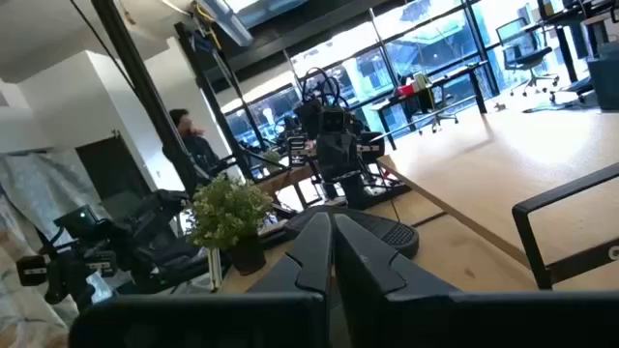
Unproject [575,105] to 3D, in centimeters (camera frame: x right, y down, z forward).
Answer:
(271.0, -70.3, 315.3)

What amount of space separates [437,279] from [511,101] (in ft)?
15.738

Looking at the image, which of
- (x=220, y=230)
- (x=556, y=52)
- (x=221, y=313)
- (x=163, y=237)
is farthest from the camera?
(x=556, y=52)

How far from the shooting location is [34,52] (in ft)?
10.362

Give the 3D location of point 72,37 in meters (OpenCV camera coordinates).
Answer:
(-2.459, -1.431, 3.224)

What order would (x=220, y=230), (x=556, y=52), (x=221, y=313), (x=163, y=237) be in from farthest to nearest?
(x=556, y=52) → (x=163, y=237) → (x=220, y=230) → (x=221, y=313)

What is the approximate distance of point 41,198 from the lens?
2453 millimetres

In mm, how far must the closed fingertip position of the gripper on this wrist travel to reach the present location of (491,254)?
385

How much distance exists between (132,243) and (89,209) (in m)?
0.128

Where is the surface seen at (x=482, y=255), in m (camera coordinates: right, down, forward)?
(0.229, 0.107, 0.413)

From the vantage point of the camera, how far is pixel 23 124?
312.9 centimetres

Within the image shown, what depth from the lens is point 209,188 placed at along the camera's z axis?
65.5 centimetres

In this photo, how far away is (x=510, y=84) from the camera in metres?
4.075

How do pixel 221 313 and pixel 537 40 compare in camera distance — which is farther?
pixel 537 40

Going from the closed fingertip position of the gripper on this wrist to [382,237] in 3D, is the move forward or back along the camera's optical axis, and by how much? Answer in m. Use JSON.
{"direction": "forward", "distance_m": 0.402}

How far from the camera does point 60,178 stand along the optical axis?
106.70 inches

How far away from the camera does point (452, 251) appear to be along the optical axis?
0.447 m

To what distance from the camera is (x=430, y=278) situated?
64 mm

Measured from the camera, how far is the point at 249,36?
4.045 meters

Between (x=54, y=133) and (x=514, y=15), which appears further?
(x=514, y=15)

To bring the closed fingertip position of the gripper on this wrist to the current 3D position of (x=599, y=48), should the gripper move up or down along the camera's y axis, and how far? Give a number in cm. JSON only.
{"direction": "up", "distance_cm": 118.3}

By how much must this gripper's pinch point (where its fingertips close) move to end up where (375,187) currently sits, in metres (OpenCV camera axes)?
(0.155, 0.011, 0.672)

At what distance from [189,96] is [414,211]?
383.0cm

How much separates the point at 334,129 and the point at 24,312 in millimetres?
2427

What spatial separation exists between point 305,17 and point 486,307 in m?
4.722

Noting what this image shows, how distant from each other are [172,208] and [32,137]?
3.240 m

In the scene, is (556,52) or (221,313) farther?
(556,52)
